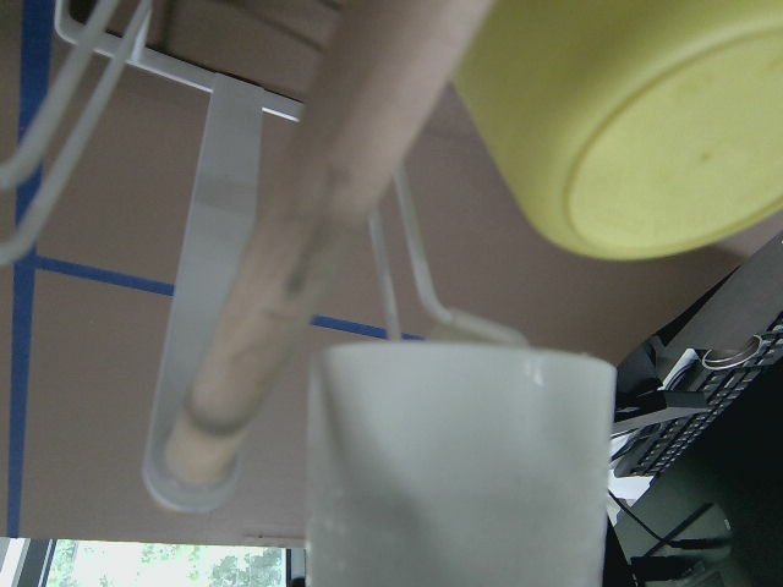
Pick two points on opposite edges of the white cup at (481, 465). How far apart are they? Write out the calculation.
True span ≈ 5.8 cm
Edge pixels: (308, 464), (606, 467)
Apparent span = √((606 − 308)² + (467 − 464)²) = 298 px
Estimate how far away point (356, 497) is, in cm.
9.9
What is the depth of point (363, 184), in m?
0.07
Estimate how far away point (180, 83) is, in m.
0.23
